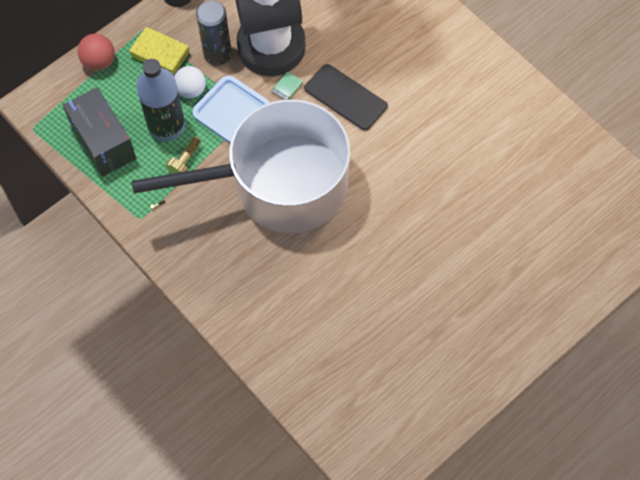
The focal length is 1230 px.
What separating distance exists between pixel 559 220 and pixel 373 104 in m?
0.391

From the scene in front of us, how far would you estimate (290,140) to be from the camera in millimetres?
2192

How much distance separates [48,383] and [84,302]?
21.9 cm

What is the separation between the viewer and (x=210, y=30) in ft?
7.090

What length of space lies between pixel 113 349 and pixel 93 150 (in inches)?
37.99

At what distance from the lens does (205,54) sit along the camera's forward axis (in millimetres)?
2243

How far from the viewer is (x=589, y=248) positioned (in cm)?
209.7

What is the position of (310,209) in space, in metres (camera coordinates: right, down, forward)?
(-0.016, -0.051, 2.045)

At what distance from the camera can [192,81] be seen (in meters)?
2.191

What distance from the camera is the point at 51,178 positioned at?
9.993 feet

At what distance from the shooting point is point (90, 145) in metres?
2.115

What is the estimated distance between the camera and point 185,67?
86.86 inches

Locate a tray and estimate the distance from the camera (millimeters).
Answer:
(227,107), 2224 millimeters

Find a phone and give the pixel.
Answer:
(346, 97)

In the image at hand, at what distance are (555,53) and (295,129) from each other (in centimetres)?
135.5

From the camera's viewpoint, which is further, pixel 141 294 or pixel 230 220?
pixel 141 294

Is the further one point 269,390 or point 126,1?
point 126,1

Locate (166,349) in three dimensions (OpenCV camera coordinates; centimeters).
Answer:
(-36.9, 26.4, 297.2)
